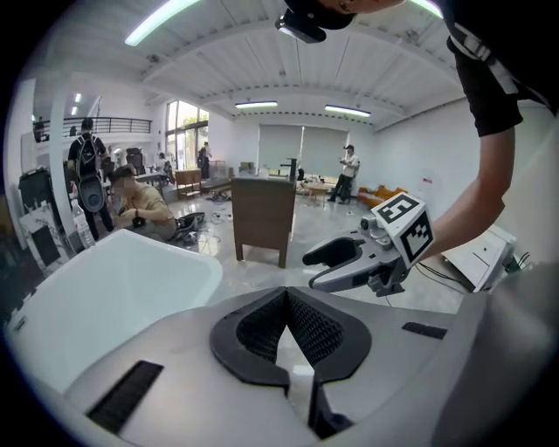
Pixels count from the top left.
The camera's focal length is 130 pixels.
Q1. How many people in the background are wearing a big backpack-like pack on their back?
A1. There is one, over on the left.

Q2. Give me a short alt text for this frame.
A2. Gripper view of a busy indoor workspace

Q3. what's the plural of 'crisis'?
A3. The plural of 'crisis' is 'crises'.

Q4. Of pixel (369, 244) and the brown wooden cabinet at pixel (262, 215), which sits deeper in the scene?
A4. brown wooden cabinet at pixel (262, 215)

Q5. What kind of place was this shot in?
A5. It's a large white-walled indoor room with a shiny floor, like a workshop or lab.

